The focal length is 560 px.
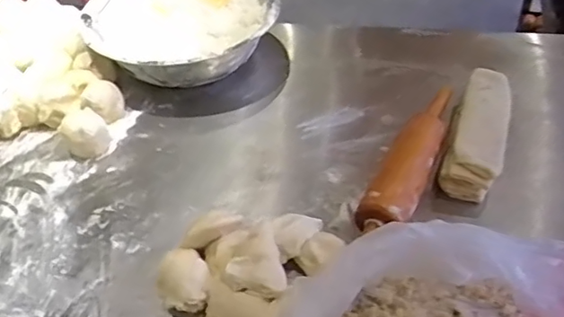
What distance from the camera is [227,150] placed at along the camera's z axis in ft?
2.355

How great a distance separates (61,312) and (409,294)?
13.32 inches

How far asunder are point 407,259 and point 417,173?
155mm

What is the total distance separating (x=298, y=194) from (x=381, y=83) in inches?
9.28

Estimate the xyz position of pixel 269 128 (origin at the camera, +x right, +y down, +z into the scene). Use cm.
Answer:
(-1.6, -3.9, 74.5)

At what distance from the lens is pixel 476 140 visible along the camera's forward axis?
24.30 inches

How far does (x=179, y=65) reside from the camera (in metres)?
0.739

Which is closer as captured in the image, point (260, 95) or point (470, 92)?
point (470, 92)

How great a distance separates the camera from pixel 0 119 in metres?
0.733

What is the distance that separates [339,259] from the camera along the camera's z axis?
46.9cm

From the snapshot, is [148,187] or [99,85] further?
[99,85]

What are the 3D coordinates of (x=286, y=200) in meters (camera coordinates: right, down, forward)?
(0.006, 0.049, 0.648)

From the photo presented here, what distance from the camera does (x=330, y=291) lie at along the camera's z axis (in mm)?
459

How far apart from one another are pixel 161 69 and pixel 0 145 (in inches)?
9.20

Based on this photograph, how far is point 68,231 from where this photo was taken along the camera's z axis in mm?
632

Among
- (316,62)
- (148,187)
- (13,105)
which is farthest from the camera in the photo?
(316,62)

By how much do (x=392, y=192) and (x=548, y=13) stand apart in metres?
1.695

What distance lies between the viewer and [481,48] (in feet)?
2.745

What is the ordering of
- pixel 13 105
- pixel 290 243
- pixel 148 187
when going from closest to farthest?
pixel 290 243
pixel 148 187
pixel 13 105

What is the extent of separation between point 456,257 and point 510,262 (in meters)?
0.042

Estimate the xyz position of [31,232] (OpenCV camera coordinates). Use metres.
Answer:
(-0.280, 0.083, 0.633)

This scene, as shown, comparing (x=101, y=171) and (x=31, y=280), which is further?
(x=101, y=171)

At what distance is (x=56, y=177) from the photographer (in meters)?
0.697
